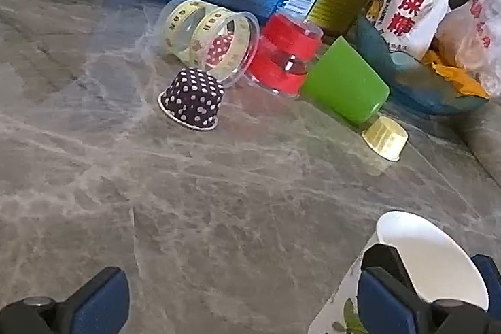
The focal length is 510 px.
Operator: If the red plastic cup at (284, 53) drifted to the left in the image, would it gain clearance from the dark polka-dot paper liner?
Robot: no
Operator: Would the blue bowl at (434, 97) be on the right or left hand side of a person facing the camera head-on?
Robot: left
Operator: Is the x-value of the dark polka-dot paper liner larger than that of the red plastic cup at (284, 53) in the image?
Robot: no
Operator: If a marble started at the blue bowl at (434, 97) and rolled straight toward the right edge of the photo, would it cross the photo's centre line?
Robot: no
